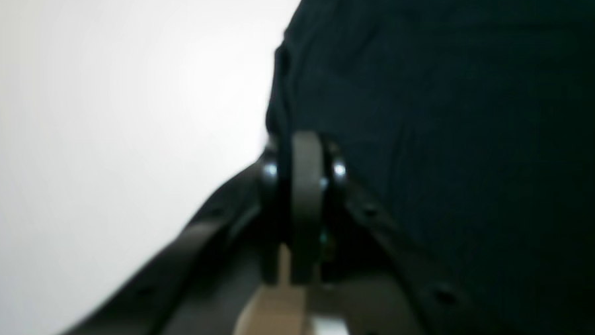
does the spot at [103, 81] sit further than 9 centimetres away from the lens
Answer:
yes
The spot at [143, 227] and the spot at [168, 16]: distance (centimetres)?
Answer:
11.5 centimetres
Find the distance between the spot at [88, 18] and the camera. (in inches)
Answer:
7.6 inches
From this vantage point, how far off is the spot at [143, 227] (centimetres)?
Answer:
14.1 centimetres
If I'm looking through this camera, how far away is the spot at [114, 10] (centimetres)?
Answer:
19.5 centimetres
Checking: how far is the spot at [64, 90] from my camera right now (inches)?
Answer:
6.8 inches
